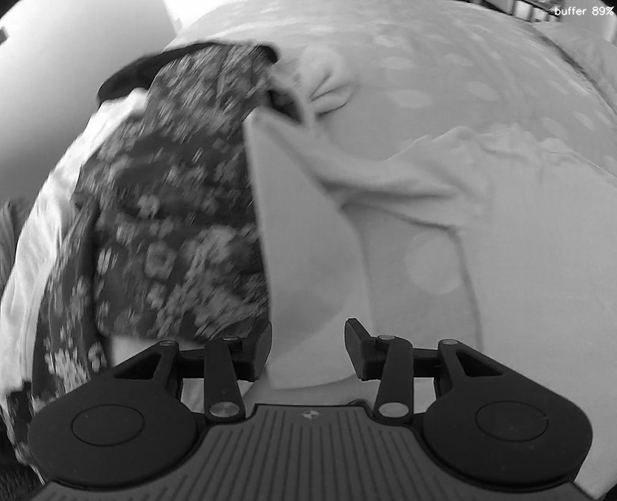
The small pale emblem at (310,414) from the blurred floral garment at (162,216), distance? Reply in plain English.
About 0.166 m, straight-line.
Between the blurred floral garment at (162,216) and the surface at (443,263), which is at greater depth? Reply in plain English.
The surface at (443,263) is more distant.
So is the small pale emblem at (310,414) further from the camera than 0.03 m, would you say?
yes
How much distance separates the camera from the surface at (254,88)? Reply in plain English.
It's 0.253 m away.
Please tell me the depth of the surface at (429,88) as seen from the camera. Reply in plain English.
Depth: 0.407 m.
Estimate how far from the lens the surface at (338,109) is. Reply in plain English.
The depth is 0.381 m.
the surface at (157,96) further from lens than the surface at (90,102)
no
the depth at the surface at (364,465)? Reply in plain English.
Close to 0.044 m.
